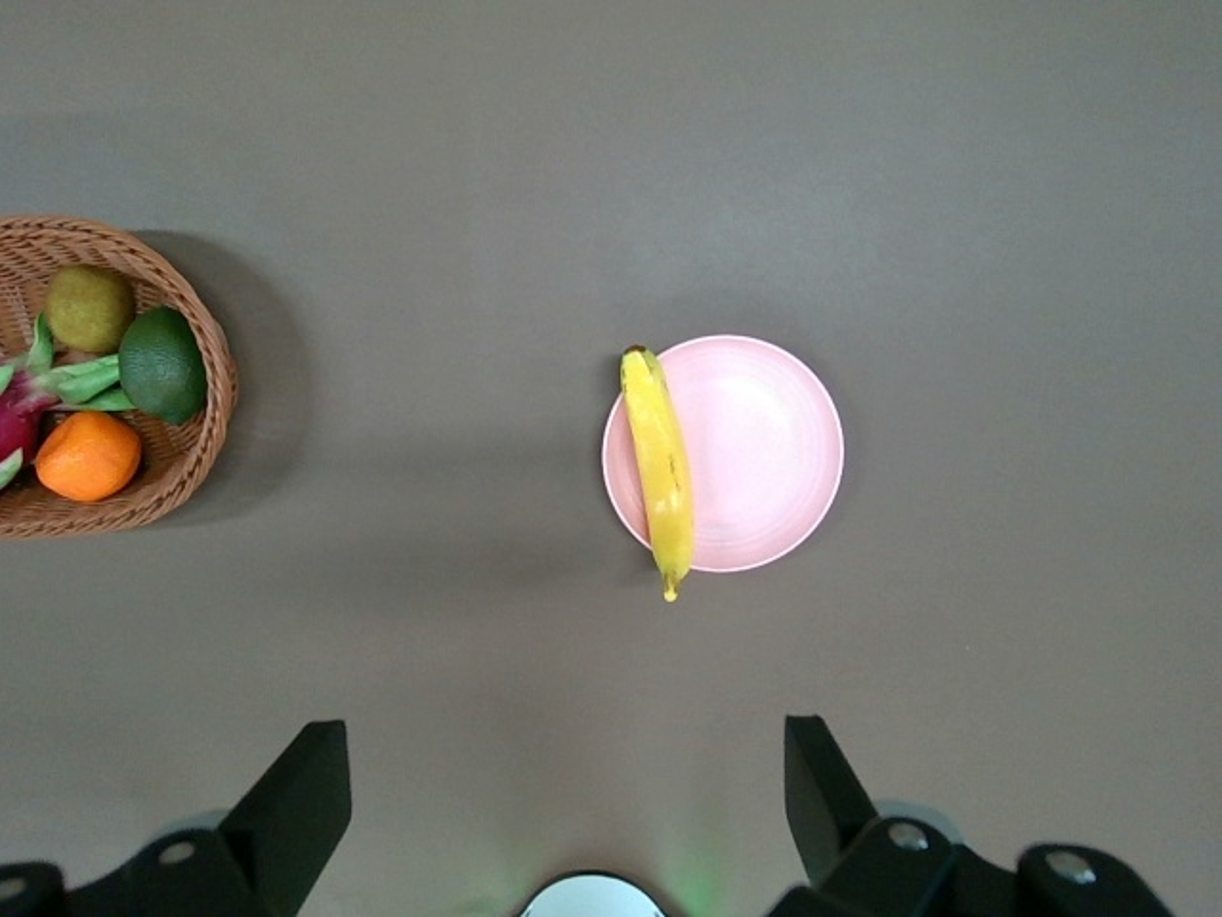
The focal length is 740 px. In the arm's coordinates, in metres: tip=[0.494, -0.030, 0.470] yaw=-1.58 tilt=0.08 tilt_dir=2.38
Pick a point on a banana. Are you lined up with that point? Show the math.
Banana: at (659, 447)
Spot straight below the gripper: (625, 439)
Offset right in the picture ≈ 0.028 m
Offset up in the picture ≈ -0.001 m
Picture right, in the arm's axes = (cos(yaw), sin(yaw)) = (cos(-1.58), sin(-1.58)) = (-0.009, -1.000)
Picture up, in the arm's axes = (-sin(yaw), cos(yaw)) = (1.000, -0.009)
Move = offset right × picture right + offset up × picture up = 0.028 × (-0.009, -1.000) + (-0.001) × (1.000, -0.009) = (-0.001, -0.028) m
Goal = tip + move = (0.494, -0.030) + (-0.001, -0.028) = (0.493, -0.058) m
Distance to move = √((-0.001)² + (-0.028)²) = 0.028 m
Lined up (within 0.02 m)? 0.028 ≥ 0.02, so no
